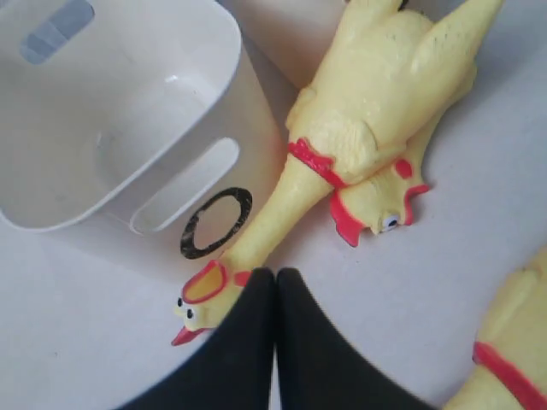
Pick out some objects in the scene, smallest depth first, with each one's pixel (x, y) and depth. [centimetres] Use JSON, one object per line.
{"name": "yellow rubber chicken", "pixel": [509, 372], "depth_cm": 20.8}
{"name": "yellow rubber chicken", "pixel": [385, 73], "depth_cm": 26.3}
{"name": "yellow rubber chicken", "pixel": [380, 203], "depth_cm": 29.7}
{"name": "white plastic bin", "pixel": [296, 35], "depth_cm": 31.1}
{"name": "white plastic bin", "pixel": [144, 134], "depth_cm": 44.3}

